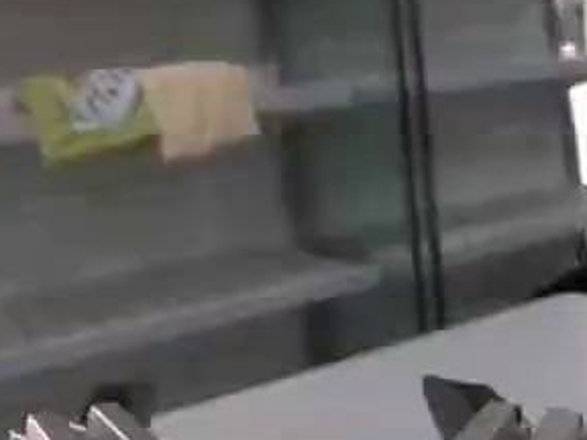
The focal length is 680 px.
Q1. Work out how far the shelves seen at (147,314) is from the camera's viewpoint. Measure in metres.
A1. 1.16 m or so.

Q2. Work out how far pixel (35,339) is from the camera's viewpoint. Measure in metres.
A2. 1.08 m or so.

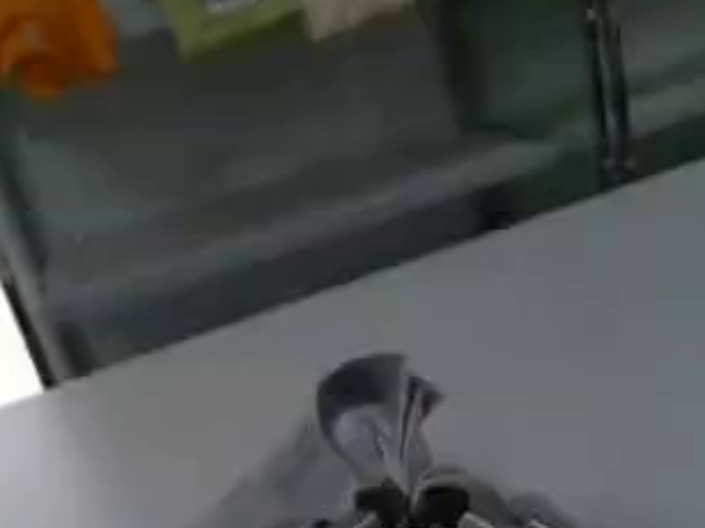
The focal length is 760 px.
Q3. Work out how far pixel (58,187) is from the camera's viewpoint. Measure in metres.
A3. 1.43 m or so.

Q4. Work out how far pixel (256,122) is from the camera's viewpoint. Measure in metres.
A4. 1.54 m or so.

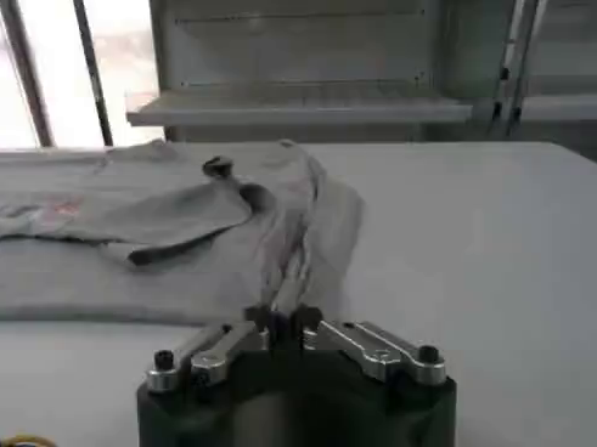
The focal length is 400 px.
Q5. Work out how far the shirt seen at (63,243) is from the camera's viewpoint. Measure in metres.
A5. 0.32 m or so.

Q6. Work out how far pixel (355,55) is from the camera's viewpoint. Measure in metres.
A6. 1.35 m or so.

